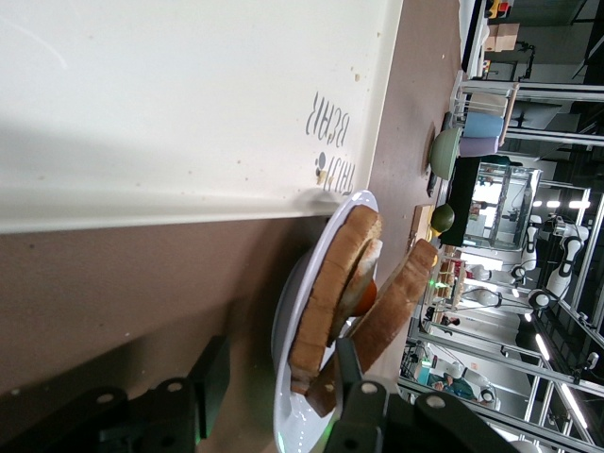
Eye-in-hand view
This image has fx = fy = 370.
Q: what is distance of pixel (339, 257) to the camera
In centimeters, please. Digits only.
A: 24.6
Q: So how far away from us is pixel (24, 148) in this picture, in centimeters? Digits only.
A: 9.4
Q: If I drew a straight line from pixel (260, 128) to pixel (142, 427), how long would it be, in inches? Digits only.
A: 5.8
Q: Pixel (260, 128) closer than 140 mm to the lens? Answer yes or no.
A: No
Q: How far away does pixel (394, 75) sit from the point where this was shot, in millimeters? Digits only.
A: 442
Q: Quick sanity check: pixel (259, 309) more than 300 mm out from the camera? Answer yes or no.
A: No
